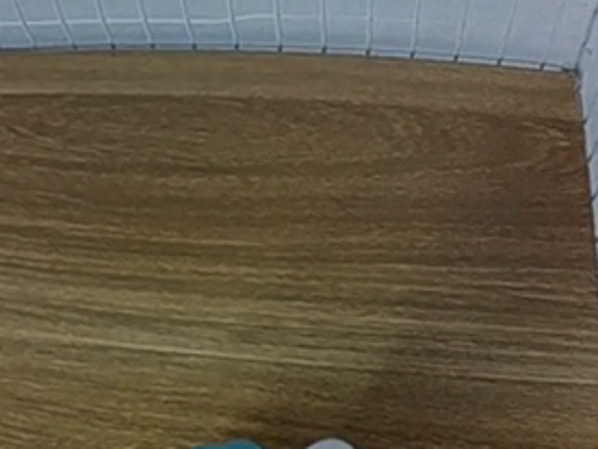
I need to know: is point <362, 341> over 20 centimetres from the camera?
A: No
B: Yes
A

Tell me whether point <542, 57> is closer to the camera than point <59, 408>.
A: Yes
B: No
B

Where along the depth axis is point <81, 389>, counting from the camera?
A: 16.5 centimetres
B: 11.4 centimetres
A

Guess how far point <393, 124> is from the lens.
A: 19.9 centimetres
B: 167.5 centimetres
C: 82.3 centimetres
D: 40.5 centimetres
A

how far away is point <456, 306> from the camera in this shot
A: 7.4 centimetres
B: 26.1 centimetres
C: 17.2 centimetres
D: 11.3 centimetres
C

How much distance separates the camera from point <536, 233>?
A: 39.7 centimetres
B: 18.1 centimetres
B

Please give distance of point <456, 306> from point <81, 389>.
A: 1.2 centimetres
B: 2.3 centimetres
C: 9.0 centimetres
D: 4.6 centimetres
C

